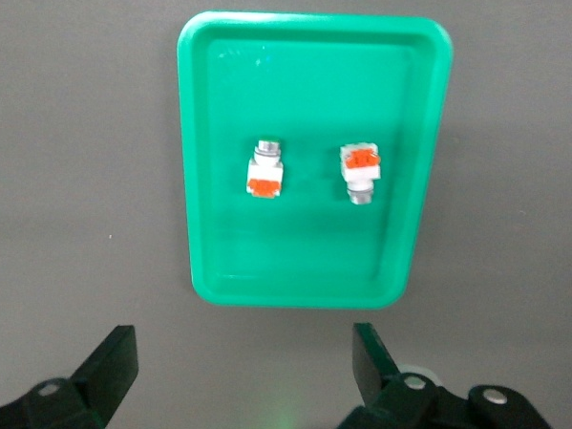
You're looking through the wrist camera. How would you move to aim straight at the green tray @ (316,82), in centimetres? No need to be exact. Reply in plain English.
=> 6 cm right and 17 cm up, then it's aligned.
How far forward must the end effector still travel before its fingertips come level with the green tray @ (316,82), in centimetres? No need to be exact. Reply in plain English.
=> That'd be 24 cm.
